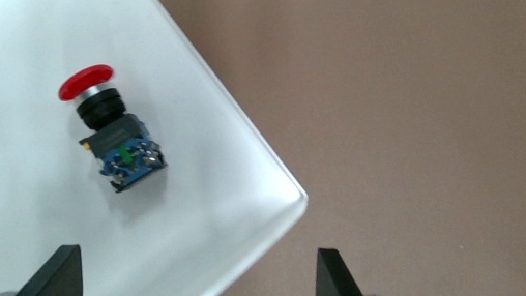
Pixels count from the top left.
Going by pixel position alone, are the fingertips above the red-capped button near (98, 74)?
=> No.
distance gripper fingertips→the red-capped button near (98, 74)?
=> Measured from the fingertips, the red-capped button near (98, 74) is 14.5cm away.
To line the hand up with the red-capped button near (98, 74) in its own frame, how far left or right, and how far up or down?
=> The alignment correction needed for the red-capped button near (98, 74) in the gripper's own frame is 7.2cm to the left and 7.3cm up.
